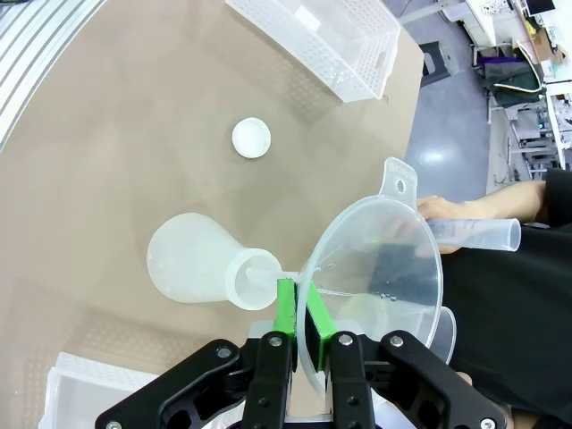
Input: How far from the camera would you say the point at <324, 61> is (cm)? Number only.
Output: 44.8
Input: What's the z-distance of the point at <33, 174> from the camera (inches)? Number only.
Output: 10.5
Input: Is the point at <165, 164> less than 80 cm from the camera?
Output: Yes
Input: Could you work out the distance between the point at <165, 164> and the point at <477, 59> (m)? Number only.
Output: 3.855
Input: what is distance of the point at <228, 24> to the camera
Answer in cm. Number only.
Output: 40.2
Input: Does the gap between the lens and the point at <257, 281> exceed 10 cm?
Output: Yes
